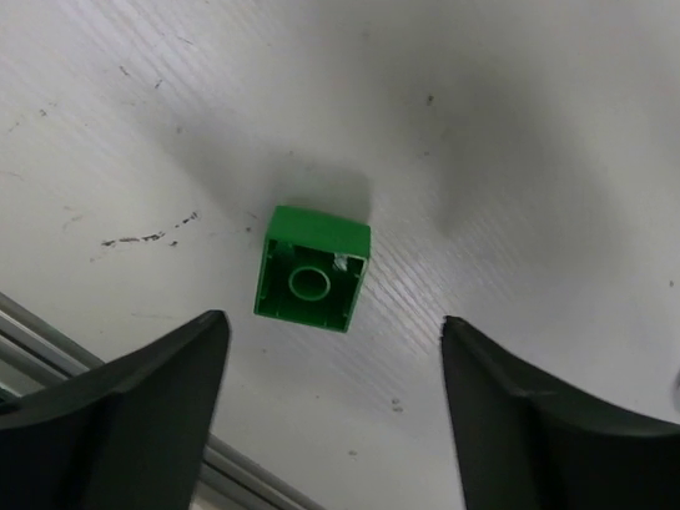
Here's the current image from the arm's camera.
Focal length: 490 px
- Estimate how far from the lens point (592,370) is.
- 193 mm.
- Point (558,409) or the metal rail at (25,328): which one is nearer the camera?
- Point (558,409).
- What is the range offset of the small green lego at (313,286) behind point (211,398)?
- 24 mm.
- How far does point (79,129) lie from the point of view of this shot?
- 154 mm.
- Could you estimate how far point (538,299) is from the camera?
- 176 mm.
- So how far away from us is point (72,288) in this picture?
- 189 mm.
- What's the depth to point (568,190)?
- 153 mm.
